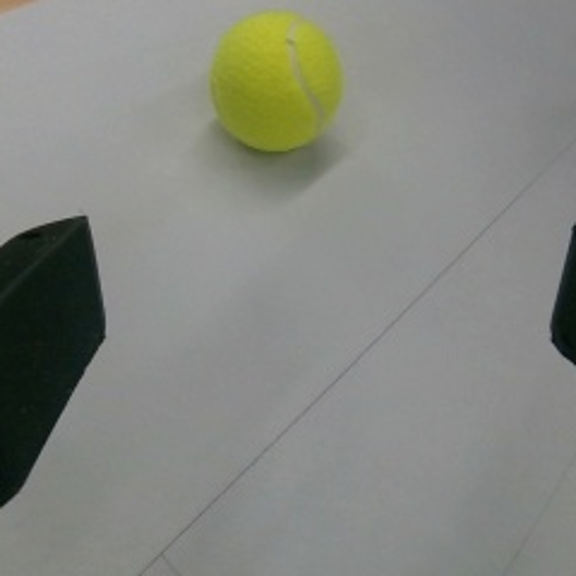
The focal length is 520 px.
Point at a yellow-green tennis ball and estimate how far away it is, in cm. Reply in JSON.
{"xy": [274, 70], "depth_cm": 23.2}
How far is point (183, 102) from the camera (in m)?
0.292
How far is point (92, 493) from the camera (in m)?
0.177
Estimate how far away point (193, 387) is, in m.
0.203
